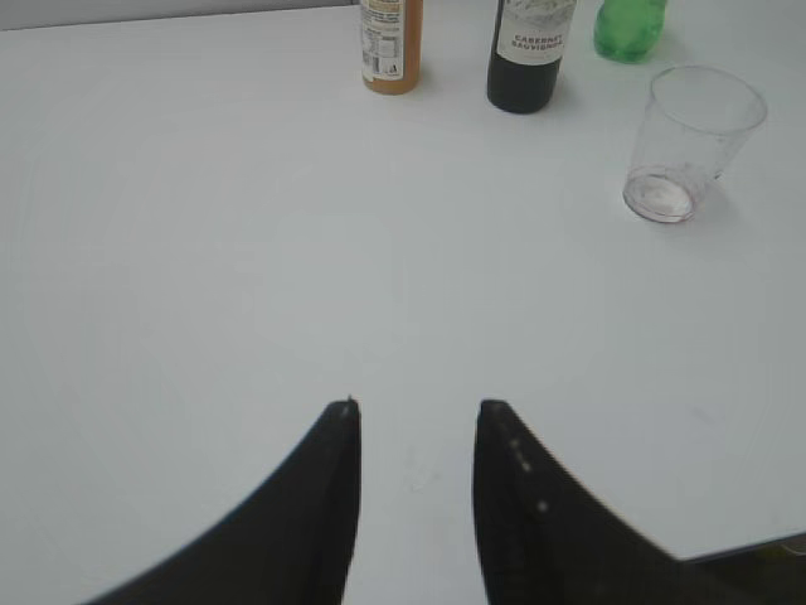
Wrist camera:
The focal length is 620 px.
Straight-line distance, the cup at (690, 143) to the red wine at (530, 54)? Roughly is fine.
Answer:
148mm
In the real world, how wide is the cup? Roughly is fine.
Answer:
62mm
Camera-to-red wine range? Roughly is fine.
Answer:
474mm
